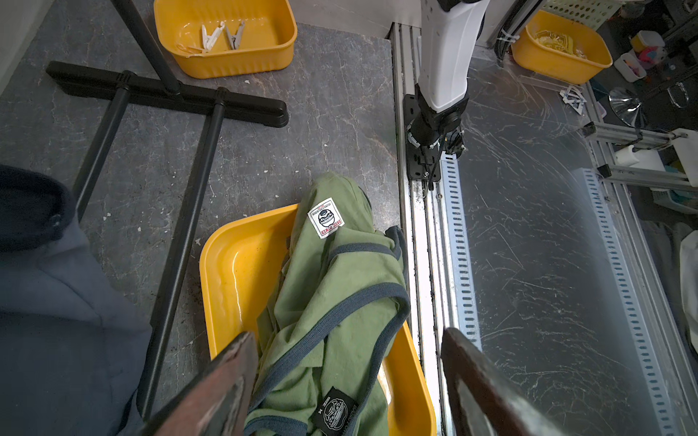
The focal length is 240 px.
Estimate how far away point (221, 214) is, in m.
0.41
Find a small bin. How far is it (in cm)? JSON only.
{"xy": [546, 61], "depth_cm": 63.5}
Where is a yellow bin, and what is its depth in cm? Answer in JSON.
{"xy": [243, 253], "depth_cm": 39.5}
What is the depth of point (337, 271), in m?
0.27
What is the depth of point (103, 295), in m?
0.19
